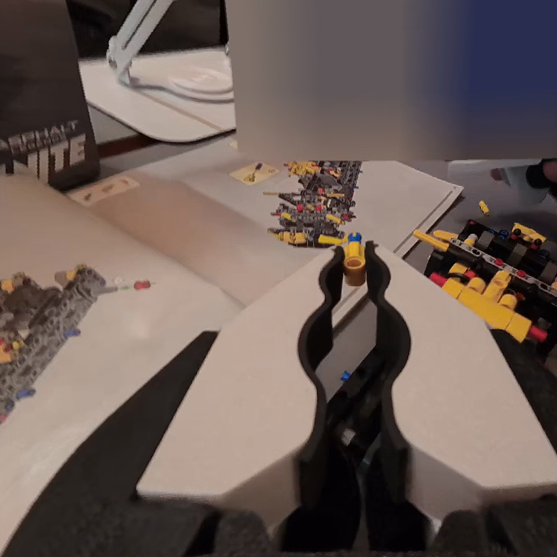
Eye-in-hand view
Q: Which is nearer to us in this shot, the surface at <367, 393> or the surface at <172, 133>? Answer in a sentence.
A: Between the surface at <367, 393> and the surface at <172, 133>, the one more in the foreground is the surface at <367, 393>.
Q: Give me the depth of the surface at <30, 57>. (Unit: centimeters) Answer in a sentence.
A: The surface at <30, 57> has a depth from the camera of 26.1 cm.
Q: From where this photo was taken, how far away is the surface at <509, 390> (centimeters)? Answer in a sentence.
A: The depth of the surface at <509, 390> is 7.3 cm.
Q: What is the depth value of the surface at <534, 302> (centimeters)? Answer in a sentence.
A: The camera sees the surface at <534, 302> at a depth of 22.9 cm.
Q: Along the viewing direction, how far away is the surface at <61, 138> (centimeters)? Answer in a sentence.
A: The z-distance from the camera to the surface at <61, 138> is 29.3 cm.
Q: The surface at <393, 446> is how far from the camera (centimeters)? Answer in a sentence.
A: Along the camera's viewing axis, the surface at <393, 446> is 7.0 cm out.
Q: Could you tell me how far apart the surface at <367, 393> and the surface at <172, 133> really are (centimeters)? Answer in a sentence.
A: The distance separating the surface at <367, 393> and the surface at <172, 133> is roughly 28.8 cm.
